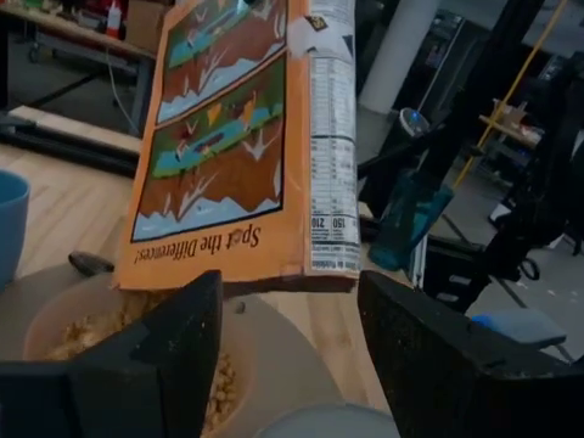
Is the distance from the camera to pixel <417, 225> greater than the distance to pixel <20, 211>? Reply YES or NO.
YES
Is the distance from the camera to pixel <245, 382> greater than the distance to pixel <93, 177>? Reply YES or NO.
NO
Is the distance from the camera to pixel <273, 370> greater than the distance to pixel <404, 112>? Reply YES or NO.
NO
